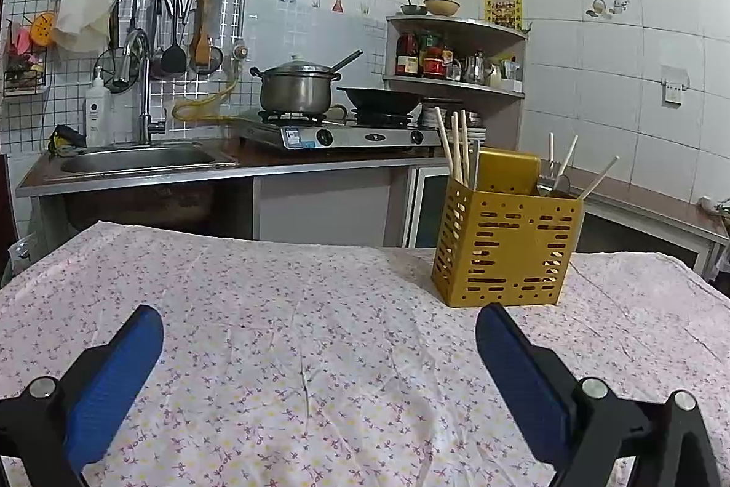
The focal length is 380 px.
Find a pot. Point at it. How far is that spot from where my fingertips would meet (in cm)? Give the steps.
Where the fingertips would meet: at (316, 302), depth: about 13.1 cm
Pot: at (298, 86), depth: about 118.7 cm
Ahead = object depth - fingertip depth = 118.7 - 13.1 = 105.6 cm
Right of the fingertips: about -5.9 cm
Down from the fingertips: about -41.1 cm
Distance = sqrt(ahead^2 + right^2 + down^2) = sqrt(105.6^2 + (-5.9)^2 + (-41.1)^2) = 113.5 cm
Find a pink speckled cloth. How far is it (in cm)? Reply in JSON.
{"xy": [318, 436], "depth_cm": 21.2}
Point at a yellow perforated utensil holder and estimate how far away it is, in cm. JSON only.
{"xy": [503, 247], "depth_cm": 36.2}
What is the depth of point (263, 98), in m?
1.228
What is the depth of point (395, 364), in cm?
28.4
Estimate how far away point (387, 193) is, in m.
1.362
